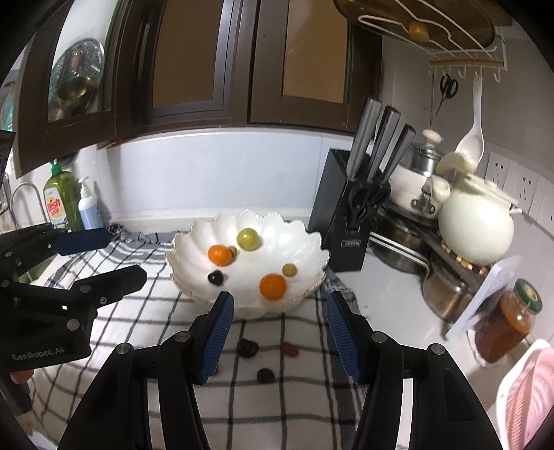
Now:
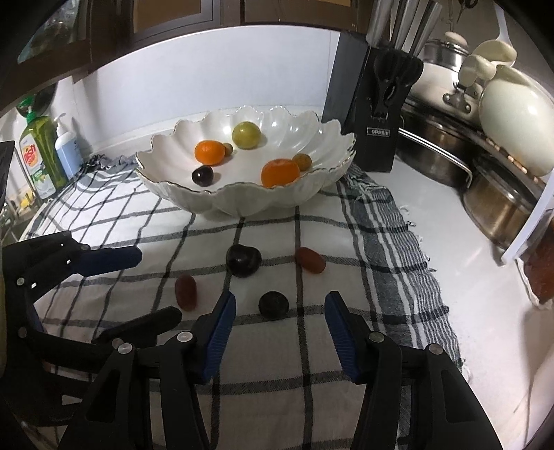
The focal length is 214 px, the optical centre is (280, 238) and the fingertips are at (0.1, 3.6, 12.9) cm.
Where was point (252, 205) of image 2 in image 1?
[254, 314]
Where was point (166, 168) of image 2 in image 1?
[186, 266]
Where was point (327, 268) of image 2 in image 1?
[300, 353]
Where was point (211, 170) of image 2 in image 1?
[222, 273]
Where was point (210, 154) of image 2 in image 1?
[221, 258]
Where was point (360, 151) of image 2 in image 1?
[335, 259]
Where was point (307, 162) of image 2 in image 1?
[293, 271]
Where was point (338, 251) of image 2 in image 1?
[308, 341]
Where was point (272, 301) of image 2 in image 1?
[265, 373]
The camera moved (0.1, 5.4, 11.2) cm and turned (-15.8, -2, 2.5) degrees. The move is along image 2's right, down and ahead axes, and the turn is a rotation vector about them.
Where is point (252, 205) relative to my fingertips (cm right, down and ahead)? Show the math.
In image 1: (254, 314)
Lens distortion: too large to triangulate
Estimated depth ≈ 18.0 cm
Right of the camera = (x - centre x) · depth / focal length = (252 - 280) · 18.0 / 214 = -2.4 cm
Down from the camera = (y - centre y) · depth / focal length = (205 - 238) · 18.0 / 214 = -2.8 cm
Offset = (right, down, depth) - fingertips = (-2.4, -2.8, 18.0) - (0.1, 3.6, 12.9) = (-2.5, -6.4, 5.1) cm
Would closing now pinch that exact spot? no
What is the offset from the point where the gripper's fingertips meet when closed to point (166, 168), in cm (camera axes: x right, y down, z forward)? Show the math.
In image 1: (186, 266)
Lens distortion: too large to triangulate
Estimated depth ≈ 25.9 cm
Right of the camera ≈ -16.1 cm
Down from the camera ≈ -9.9 cm
Offset = (right, down, depth) - fingertips = (-16.1, -9.9, 25.9) - (0.1, 3.6, 12.9) = (-16.2, -13.5, 13.0) cm
Would closing now pinch that exact spot? no
